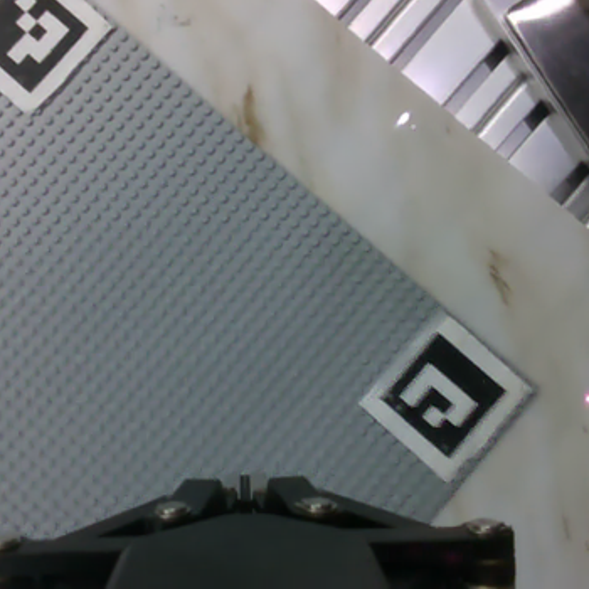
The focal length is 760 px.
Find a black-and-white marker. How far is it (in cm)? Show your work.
Pixel: (446, 396)
Opposite edges: (405, 444), (488, 351)
Size in the image = sqrt((488 - 405)^2 + (444 - 351)^2) = 125 px
Physical size ≈ 7.0 cm
Distance from the camera = focal length * physical size / size in the image = 760 * 7.0 / 125 = 42.6 cm
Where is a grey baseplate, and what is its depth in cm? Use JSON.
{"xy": [58, 317], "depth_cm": 42.8}
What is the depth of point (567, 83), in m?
0.43
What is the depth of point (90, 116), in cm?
43.5
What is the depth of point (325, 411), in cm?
42.7
